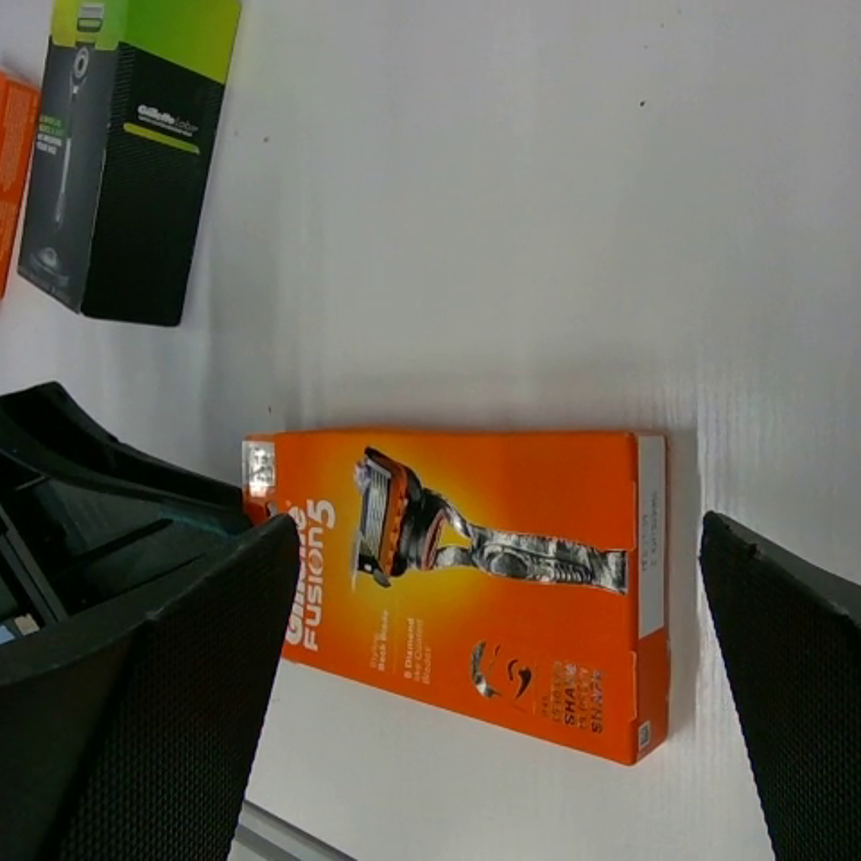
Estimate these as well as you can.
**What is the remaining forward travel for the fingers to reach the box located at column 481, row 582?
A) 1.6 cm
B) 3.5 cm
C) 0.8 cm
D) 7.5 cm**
B) 3.5 cm

